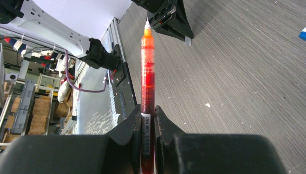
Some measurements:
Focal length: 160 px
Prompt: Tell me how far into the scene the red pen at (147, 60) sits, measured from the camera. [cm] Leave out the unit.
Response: 10.8

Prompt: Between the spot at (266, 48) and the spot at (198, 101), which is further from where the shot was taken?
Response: spot at (198, 101)

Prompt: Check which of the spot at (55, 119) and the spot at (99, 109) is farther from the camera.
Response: spot at (55, 119)

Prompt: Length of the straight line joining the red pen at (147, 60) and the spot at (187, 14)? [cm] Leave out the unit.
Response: 35.1

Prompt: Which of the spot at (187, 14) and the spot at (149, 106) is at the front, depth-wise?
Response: spot at (149, 106)

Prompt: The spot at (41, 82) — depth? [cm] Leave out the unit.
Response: 398.2

